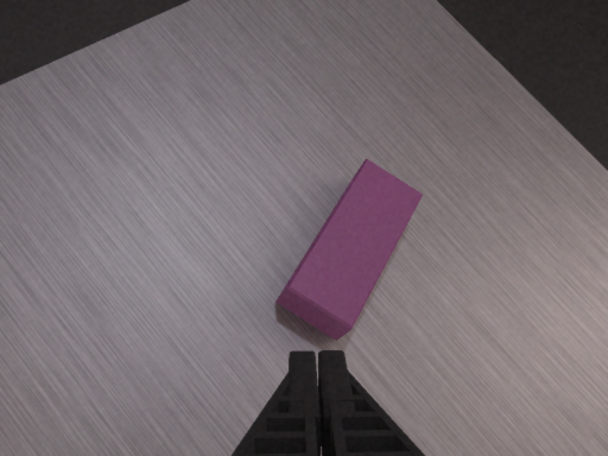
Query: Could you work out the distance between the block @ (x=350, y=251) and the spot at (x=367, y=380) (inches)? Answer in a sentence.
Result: The actual distance between the block @ (x=350, y=251) and the spot at (x=367, y=380) is close to 2.3 inches.
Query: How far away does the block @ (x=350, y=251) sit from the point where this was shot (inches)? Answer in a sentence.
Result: From where the picture was taken, the block @ (x=350, y=251) is about 9.9 inches away.
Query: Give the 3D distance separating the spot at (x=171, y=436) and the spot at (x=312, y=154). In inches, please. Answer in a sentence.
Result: The 3D distance between the spot at (x=171, y=436) and the spot at (x=312, y=154) comes to 6.0 inches.
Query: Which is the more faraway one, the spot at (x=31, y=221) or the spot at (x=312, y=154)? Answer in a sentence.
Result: As for the spot at (x=31, y=221) and the spot at (x=312, y=154), the farther away is the spot at (x=312, y=154).
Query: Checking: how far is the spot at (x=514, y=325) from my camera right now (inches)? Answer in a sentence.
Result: The estimated depth of the spot at (x=514, y=325) from the camera is 11.2 inches.
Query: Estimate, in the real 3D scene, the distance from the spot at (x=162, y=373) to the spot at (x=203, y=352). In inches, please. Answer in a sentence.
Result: The direct distance between the spot at (x=162, y=373) and the spot at (x=203, y=352) works out to 0.7 inches.
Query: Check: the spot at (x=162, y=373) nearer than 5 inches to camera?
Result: No
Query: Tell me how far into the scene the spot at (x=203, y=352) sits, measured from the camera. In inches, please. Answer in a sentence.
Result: In camera coordinates, the spot at (x=203, y=352) has a depth of 9.5 inches.
